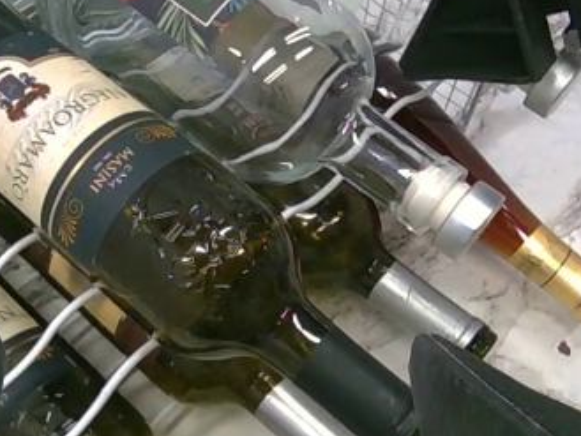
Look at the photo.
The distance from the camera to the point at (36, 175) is 27.5 centimetres.
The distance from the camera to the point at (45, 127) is 27.8 centimetres.
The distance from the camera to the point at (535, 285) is 42.1 centimetres.
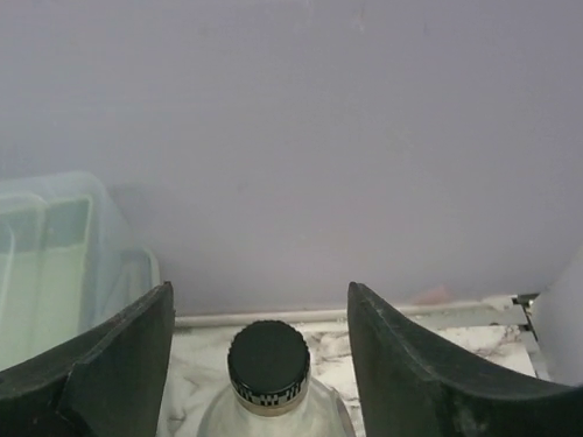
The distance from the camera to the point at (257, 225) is 35.5 centimetres.
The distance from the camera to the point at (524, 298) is 47.4 centimetres.
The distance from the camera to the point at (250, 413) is 16.5 centimetres.
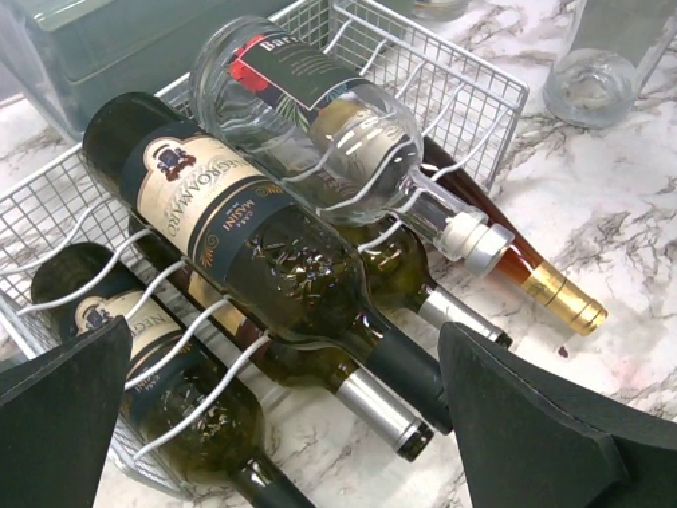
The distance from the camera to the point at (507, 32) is 66.3 centimetres.
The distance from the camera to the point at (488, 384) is 11.2 centimetres.
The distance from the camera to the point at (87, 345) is 11.8 centimetres.
